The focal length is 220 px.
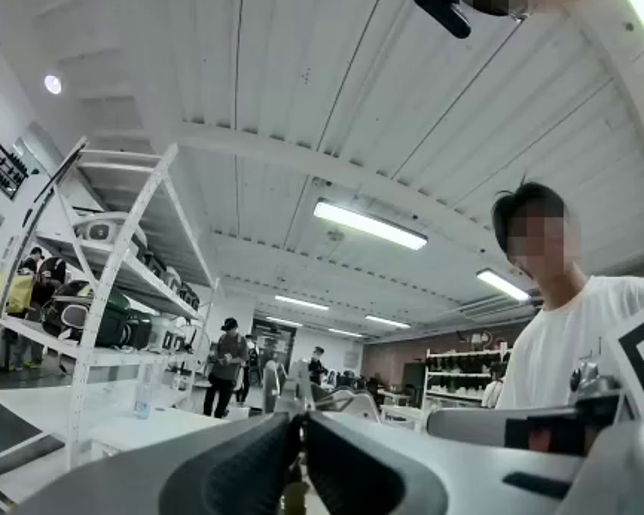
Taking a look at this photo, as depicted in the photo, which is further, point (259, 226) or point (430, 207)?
point (259, 226)

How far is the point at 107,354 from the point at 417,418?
282.4 centimetres

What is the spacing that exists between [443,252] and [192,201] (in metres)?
3.130

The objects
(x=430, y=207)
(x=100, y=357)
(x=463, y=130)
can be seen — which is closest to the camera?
(x=100, y=357)

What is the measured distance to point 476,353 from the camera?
12.106ft

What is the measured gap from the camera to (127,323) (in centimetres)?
95.9

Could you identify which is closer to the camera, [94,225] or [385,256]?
[94,225]

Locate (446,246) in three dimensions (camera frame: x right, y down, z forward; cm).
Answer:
(157.3, -18.3, 275.1)

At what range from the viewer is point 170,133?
1538 mm

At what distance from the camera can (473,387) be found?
3400 mm

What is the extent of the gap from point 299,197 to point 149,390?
217.8 cm

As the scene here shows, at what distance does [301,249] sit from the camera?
3.430 meters

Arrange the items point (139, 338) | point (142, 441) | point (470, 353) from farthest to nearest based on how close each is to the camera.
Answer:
point (470, 353) > point (139, 338) > point (142, 441)

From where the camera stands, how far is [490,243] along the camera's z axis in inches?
91.25

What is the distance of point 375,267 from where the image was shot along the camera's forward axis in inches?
140.88

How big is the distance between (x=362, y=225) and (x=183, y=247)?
1528mm

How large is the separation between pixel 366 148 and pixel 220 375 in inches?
120.07

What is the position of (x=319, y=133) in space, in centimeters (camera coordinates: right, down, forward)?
(-0.7, -98.0, 173.3)

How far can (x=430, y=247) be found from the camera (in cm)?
284.2

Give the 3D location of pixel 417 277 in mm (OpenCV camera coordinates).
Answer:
(1578, 293, 3649)

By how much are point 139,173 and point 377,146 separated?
162.5 centimetres

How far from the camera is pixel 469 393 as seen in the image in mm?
3403

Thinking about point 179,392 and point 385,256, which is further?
point 385,256
